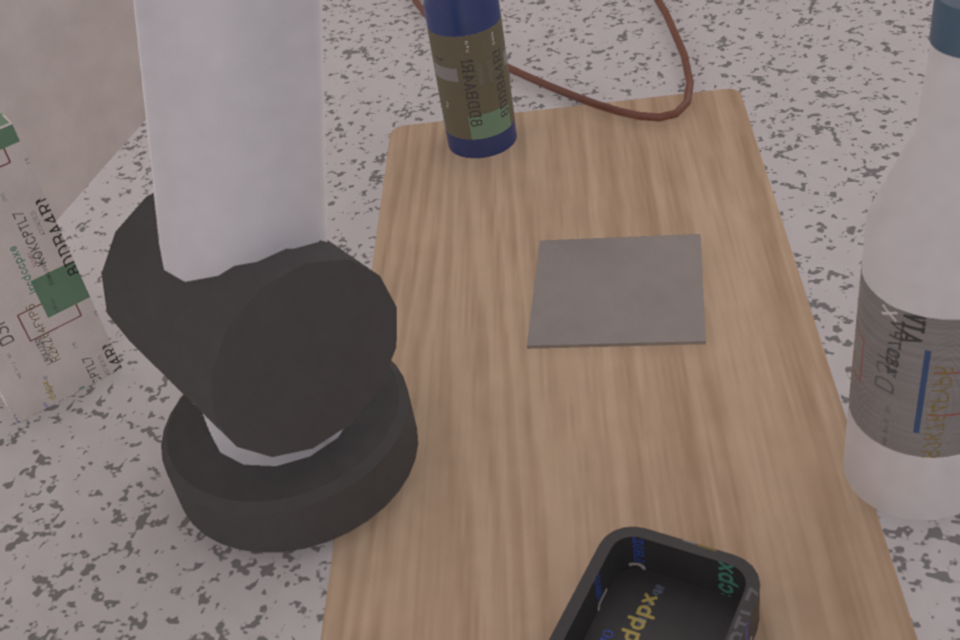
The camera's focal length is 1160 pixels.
the tile at pixel (618, 292) range from camera	649 mm
measured depth of point (85, 180)	1062 mm
farther of point (503, 360) and point (692, 13)	Point (692, 13)
point (626, 602) z distance from camera	490 mm
camera proximity point (28, 383) vs point (175, 285)	Point (175, 285)
